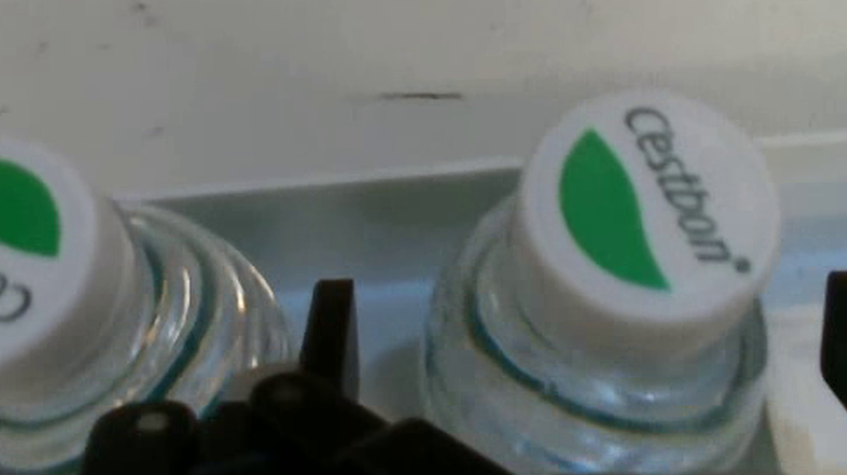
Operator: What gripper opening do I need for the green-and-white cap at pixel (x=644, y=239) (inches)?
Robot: roughly 1.2 in
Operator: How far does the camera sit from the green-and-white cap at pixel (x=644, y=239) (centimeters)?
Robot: roughly 12.6 cm
